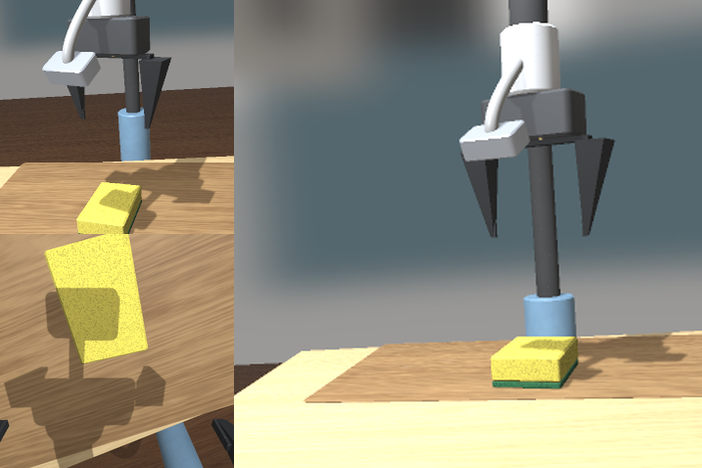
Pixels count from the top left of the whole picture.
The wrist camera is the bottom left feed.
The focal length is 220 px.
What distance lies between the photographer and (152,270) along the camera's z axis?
0.716ft

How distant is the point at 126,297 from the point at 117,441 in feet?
0.699

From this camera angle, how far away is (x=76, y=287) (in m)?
0.191

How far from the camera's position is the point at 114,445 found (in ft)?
1.045

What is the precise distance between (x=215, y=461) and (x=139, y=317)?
1914 millimetres

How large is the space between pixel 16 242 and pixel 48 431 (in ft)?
0.759

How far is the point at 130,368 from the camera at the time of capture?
0.863 ft

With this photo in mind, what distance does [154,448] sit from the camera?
5.329 ft

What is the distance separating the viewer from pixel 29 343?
243mm

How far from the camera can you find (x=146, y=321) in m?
0.239

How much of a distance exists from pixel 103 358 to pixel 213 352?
0.131m

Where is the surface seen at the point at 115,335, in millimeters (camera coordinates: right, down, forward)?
(-2, -15, 211)

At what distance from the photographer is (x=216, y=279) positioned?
22.5 cm

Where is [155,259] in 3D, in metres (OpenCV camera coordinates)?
(0.036, -0.086, 0.214)

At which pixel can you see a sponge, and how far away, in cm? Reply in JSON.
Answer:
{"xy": [99, 295], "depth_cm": 19.5}
